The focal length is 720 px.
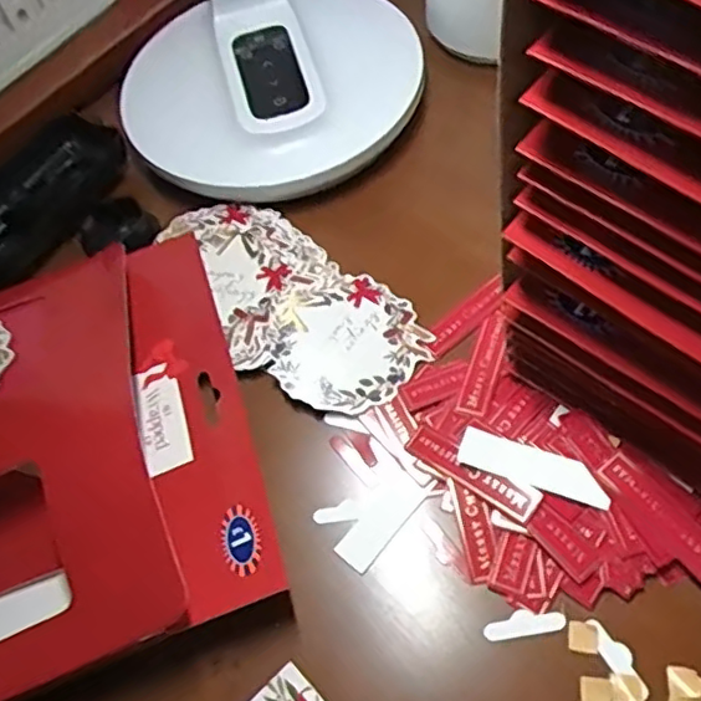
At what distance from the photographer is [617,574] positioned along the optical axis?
265mm

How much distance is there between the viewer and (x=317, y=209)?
38.2cm

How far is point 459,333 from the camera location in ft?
1.087

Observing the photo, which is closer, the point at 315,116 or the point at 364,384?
the point at 364,384

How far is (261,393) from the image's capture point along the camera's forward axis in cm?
32.5

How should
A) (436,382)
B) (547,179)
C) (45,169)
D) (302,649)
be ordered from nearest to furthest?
(547,179) < (302,649) < (436,382) < (45,169)

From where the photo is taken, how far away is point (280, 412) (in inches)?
12.67

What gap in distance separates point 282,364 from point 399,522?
0.087 metres

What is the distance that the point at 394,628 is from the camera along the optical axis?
0.272 m

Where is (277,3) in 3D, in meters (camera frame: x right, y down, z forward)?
(-0.042, -0.199, 0.415)

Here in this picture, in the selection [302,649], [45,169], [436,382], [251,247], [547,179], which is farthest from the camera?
[45,169]

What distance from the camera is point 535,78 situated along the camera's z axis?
198 millimetres

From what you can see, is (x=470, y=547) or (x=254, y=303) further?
(x=254, y=303)

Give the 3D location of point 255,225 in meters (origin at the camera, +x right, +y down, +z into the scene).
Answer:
(-0.047, -0.062, 0.361)

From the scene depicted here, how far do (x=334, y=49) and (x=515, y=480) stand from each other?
25.0 centimetres

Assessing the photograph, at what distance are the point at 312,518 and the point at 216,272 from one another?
130 mm

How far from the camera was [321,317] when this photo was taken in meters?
0.332

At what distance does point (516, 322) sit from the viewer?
27.8 centimetres

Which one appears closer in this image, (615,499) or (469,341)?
(615,499)

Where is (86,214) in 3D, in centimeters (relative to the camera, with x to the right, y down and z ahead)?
(-14.0, -7.2, 38.4)

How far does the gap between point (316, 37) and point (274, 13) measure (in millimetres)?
34

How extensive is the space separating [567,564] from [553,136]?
0.156 meters

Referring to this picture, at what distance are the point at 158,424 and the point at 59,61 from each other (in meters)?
0.234
